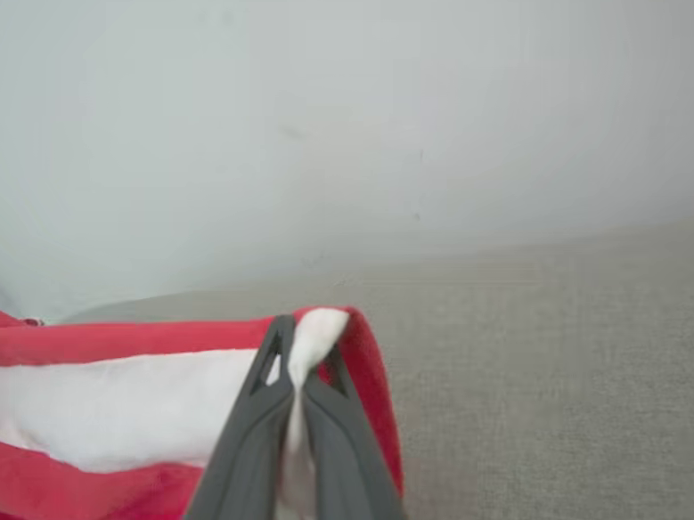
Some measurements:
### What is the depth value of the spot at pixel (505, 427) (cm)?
24.9

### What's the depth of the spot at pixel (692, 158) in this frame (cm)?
54.3

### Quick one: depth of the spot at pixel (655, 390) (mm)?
241

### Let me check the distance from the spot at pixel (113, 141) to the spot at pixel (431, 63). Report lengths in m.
0.539

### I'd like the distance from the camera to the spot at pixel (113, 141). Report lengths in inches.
29.4

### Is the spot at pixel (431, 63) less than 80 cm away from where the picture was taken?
yep

